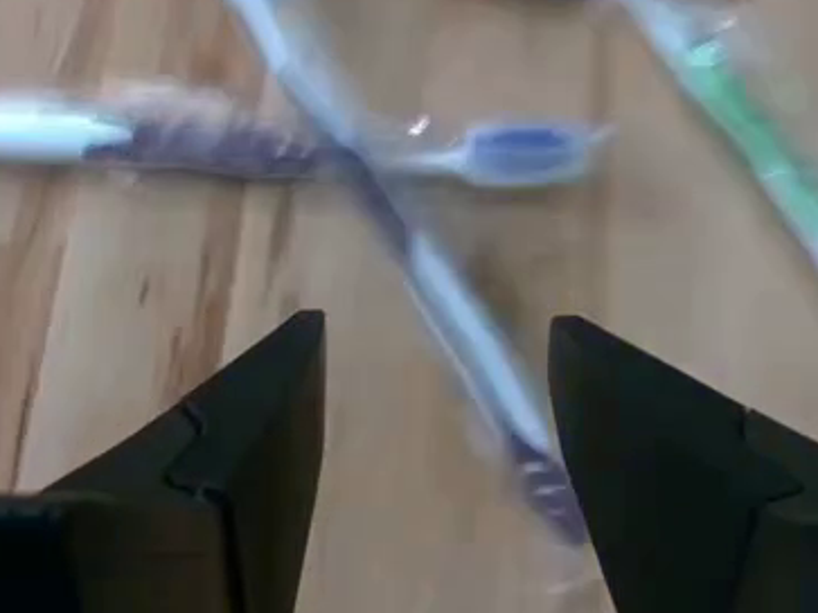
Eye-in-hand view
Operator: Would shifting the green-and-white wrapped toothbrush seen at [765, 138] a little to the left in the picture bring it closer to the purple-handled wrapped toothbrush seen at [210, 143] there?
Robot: yes
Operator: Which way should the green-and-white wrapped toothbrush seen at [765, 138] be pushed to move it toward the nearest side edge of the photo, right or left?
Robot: right
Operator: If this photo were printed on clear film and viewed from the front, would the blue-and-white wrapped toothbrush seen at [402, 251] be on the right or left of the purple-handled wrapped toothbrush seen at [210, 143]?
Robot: right
